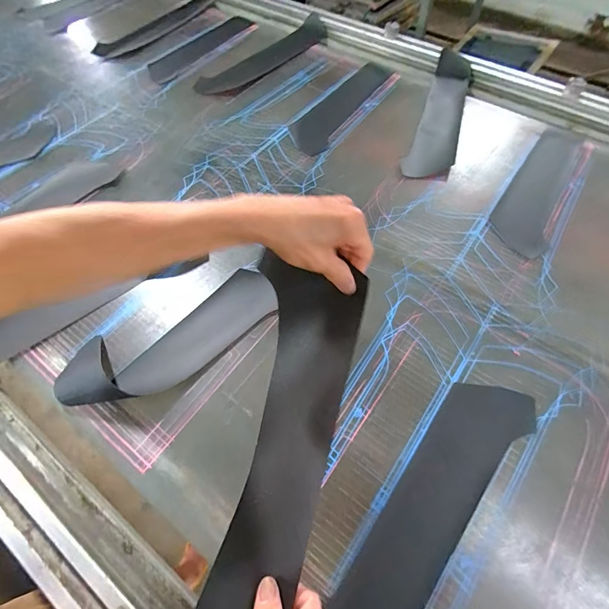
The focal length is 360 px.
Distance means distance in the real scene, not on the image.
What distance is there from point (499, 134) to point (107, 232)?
33.08 inches

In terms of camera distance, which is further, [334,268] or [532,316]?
[532,316]

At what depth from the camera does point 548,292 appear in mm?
609

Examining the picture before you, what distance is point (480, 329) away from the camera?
22.80 inches

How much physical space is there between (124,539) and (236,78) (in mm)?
975

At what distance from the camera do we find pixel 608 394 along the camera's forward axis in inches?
20.65

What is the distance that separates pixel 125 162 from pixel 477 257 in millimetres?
775

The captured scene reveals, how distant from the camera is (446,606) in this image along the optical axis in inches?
16.03

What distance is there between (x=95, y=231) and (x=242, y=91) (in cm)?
75.2

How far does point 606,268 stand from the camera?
0.631 m

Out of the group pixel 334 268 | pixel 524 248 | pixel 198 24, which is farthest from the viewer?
pixel 198 24

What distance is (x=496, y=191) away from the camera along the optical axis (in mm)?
717

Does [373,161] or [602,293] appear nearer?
[602,293]

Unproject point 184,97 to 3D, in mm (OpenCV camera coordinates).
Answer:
(-300, -516, 885)

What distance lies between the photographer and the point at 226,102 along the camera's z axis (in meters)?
0.856

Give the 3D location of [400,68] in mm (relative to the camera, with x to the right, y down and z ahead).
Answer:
(244, -600, 903)

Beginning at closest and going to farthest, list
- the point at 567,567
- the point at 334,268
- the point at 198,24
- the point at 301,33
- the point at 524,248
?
1. the point at 334,268
2. the point at 567,567
3. the point at 524,248
4. the point at 301,33
5. the point at 198,24

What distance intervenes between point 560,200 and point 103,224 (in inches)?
31.42

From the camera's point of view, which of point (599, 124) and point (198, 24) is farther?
point (198, 24)

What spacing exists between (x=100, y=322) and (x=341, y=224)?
473 millimetres

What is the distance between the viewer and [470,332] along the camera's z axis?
0.578 metres

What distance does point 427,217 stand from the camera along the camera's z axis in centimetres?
69.4

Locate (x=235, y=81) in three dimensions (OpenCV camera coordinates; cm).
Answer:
(-17.3, -56.1, 89.5)
